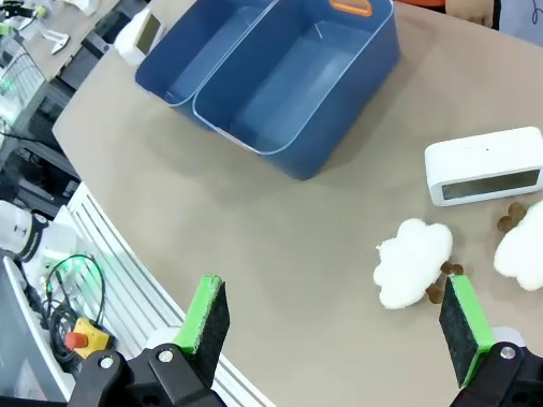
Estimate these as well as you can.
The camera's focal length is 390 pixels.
Q1. Please tell me how long the smiling plush at 413,256 is.
A1. 10.1 cm

